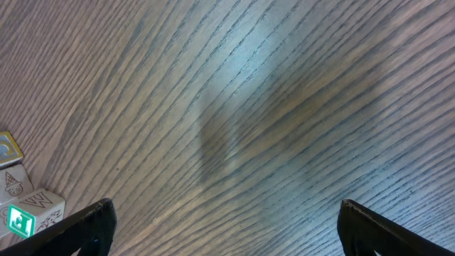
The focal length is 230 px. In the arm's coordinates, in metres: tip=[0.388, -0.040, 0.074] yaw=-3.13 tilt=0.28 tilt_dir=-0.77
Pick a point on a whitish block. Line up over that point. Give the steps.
Whitish block: pixel (16, 187)
Where the gripper would land: (248, 148)
Offset right in the picture ≈ -0.228 m
Offset up in the picture ≈ -0.055 m
Picture right, in the arm's axes = (cos(yaw), sin(yaw)) = (cos(-3.13), sin(-3.13)) = (-1.000, -0.012)
Picture up, in the arm's axes = (-sin(yaw), cos(yaw)) = (0.012, -1.000)
Move = offset right × picture right + offset up × picture up = -0.228 × (-1.000, -0.012) + (-0.055) × (0.012, -1.000) = (0.227, 0.058) m
Target = tip + move = (0.388, -0.040) + (0.227, 0.058) = (0.615, 0.018) m
Distance to move = √(0.227² + 0.058²) = 0.234 m
Lined up before moving (within 0.02 m)? 0.234 ≥ 0.02, so no
